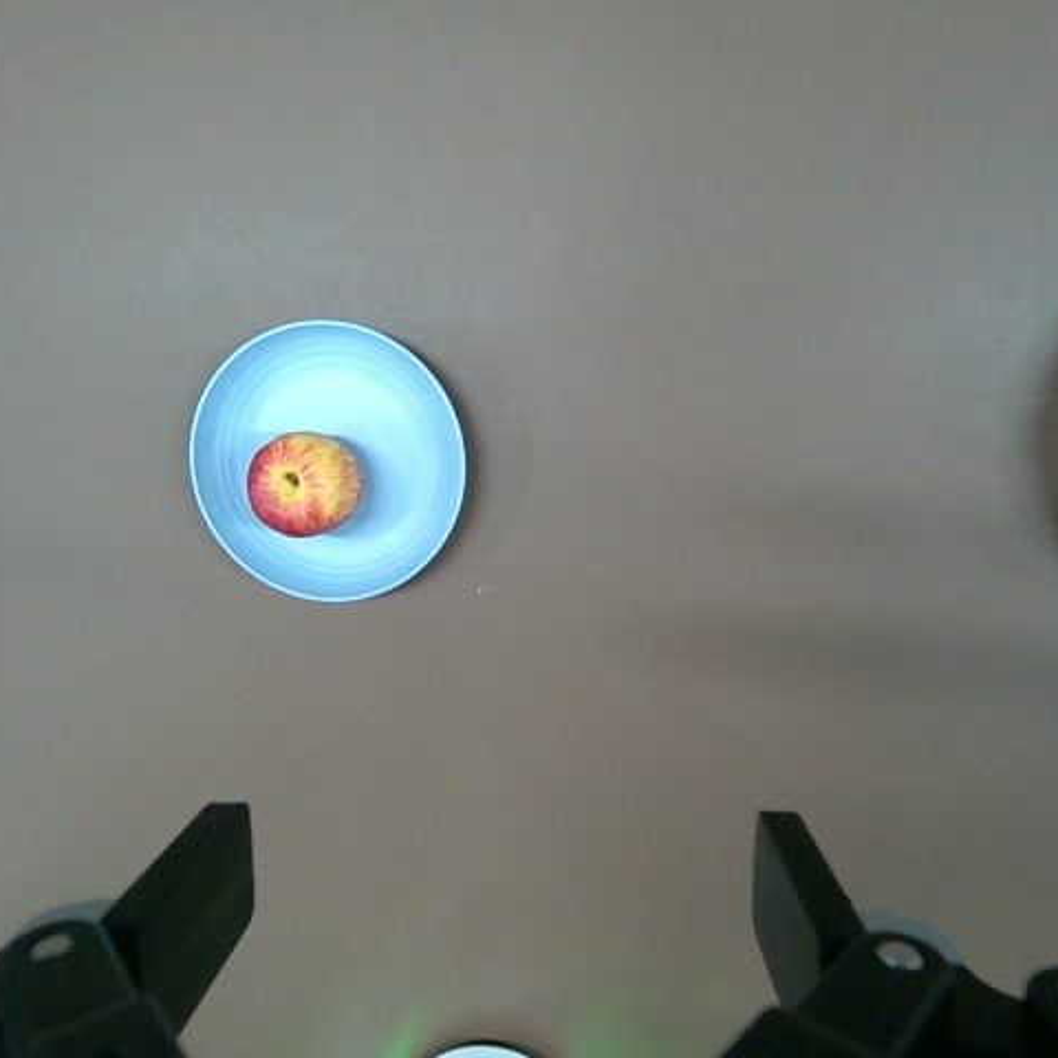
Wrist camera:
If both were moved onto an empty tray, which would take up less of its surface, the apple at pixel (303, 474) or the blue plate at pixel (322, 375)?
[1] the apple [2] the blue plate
1
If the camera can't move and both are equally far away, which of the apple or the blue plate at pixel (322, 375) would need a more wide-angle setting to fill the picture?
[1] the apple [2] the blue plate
2
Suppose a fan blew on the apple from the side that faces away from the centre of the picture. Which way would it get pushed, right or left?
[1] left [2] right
2
